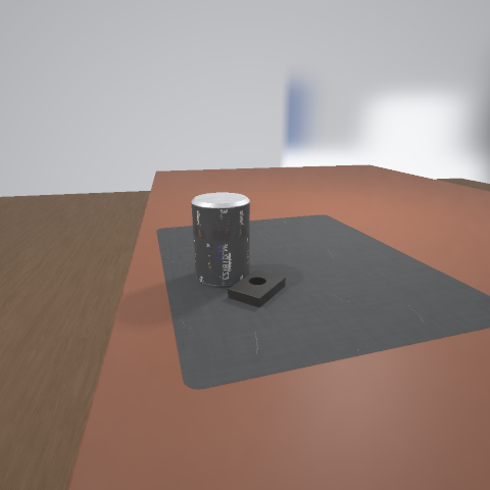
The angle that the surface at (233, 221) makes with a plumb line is 0°.
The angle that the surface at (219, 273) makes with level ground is 90°.
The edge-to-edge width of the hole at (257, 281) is 2.2cm.
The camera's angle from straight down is 70°.
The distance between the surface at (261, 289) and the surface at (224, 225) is 8.9cm.
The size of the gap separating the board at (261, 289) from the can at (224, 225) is 0.4cm.
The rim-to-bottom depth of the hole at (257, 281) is 1.0cm.
